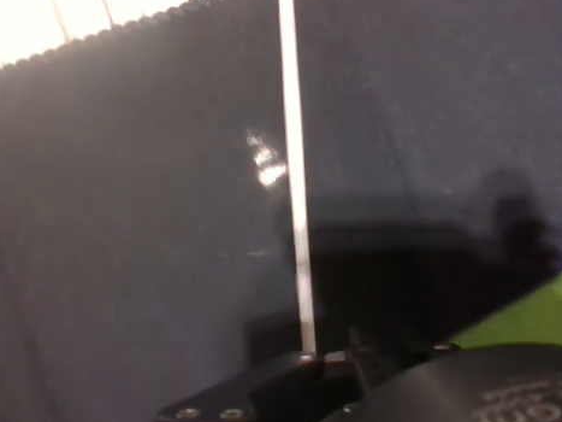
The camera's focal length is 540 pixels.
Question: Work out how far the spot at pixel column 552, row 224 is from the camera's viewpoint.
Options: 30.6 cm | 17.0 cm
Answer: 30.6 cm

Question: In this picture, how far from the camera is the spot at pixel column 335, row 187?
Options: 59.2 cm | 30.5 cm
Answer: 30.5 cm

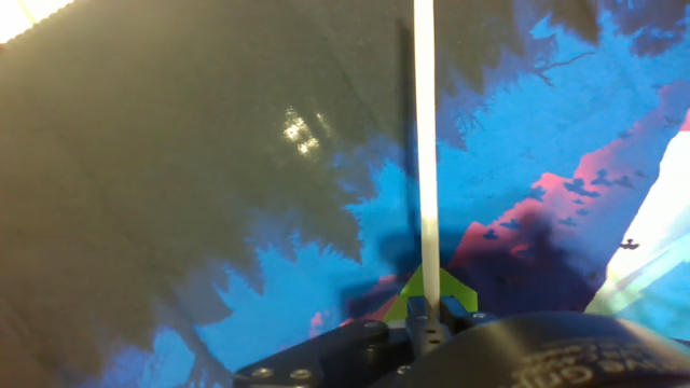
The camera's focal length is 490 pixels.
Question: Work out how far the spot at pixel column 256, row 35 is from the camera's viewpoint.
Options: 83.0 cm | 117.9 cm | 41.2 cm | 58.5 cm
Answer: 41.2 cm

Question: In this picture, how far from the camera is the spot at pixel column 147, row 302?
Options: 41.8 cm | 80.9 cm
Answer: 41.8 cm

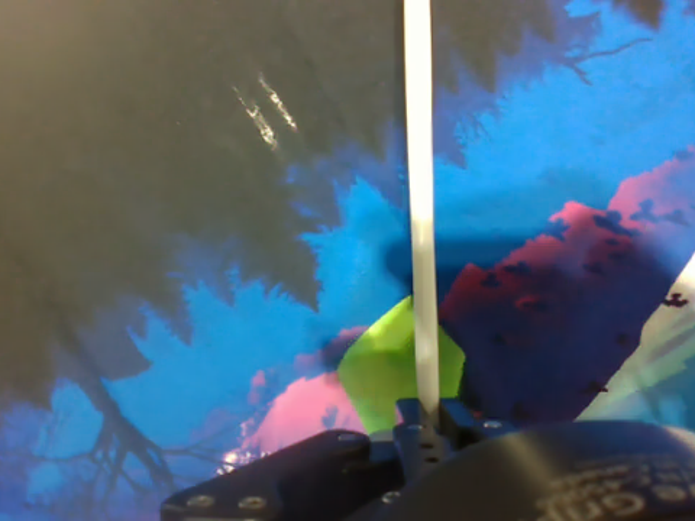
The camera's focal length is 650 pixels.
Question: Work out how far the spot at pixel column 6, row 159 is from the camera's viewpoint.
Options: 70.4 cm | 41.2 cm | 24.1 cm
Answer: 41.2 cm

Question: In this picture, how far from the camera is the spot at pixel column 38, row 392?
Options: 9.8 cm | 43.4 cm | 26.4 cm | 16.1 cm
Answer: 43.4 cm

